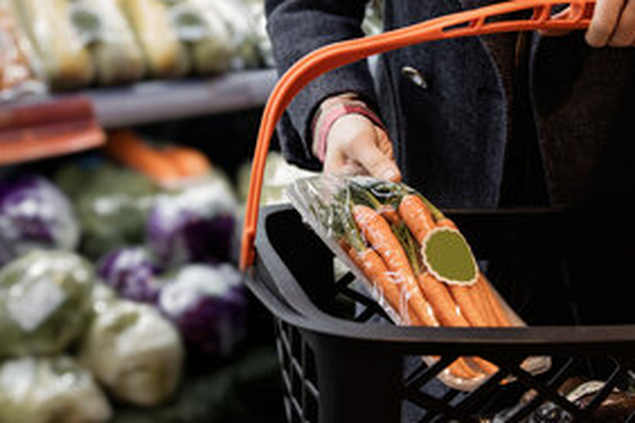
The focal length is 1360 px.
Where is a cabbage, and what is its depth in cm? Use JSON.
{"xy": [43, 401], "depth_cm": 157.3}
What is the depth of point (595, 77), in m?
1.058
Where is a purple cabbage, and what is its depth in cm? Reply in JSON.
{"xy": [21, 221], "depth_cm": 185.9}
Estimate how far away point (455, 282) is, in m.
0.850
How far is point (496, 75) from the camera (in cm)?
103.5
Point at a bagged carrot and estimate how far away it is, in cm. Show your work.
Location: (406, 259)
Edge pixels: (316, 176), (534, 370)
Span in pixels = √((534 − 316)² + (370 − 176)²) = 292 px
Actual span ≈ 18.4 cm
Depth = focal length × actual span / span in pixels = 1360 × 18.4 / 292 = 85.7 cm
